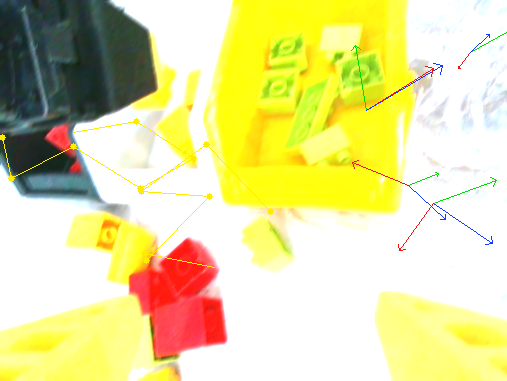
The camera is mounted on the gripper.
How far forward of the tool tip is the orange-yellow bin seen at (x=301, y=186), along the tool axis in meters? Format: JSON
{"answer_m": 0.116}
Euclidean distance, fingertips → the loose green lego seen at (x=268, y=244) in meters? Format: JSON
{"answer_m": 0.111}
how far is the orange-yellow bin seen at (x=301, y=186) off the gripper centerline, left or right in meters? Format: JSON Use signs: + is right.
{"right_m": 0.030}
